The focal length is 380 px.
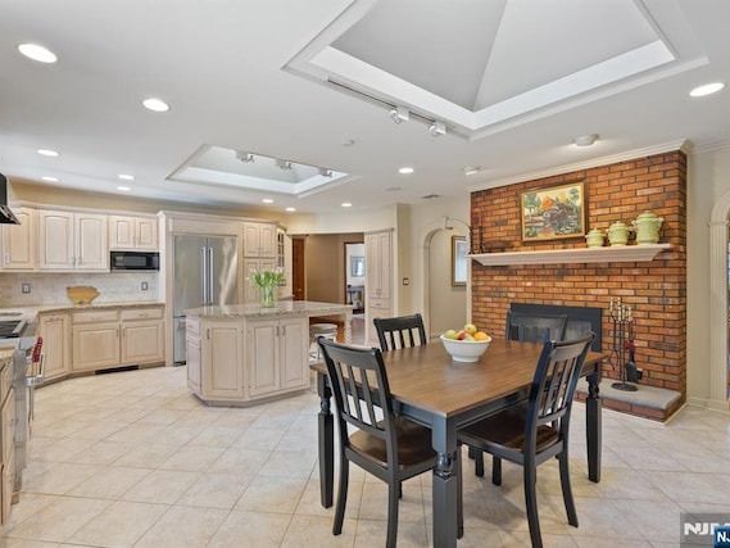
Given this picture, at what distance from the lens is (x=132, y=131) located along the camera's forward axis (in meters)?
2.95

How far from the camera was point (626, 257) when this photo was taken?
3.71m

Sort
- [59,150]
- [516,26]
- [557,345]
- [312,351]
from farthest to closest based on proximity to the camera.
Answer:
[312,351] > [59,150] > [516,26] > [557,345]

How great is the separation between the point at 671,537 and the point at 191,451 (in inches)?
112

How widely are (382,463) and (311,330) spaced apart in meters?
3.04

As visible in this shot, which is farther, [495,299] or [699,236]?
[495,299]

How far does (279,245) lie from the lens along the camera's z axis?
21.6 feet

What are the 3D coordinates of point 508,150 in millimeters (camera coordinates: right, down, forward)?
(1322, -1139, 3603)

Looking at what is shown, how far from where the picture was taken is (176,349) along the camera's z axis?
5167mm

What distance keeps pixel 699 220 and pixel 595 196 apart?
85 centimetres

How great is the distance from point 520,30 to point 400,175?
2.13m

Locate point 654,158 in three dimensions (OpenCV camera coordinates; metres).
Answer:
(2.65, -1.06, 3.62)

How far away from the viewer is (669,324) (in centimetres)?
358

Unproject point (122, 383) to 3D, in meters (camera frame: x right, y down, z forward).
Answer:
(-2.82, 1.26, 4.36)

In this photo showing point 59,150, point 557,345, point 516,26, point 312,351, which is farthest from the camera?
point 312,351

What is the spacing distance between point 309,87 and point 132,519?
8.49ft

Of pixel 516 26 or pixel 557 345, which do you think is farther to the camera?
pixel 516 26

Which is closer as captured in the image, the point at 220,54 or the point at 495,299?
the point at 220,54

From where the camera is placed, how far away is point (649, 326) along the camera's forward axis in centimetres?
369

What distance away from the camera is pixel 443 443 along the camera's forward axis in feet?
4.89

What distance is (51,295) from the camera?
477 centimetres

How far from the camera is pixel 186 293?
5.19 metres

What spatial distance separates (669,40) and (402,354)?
7.15ft
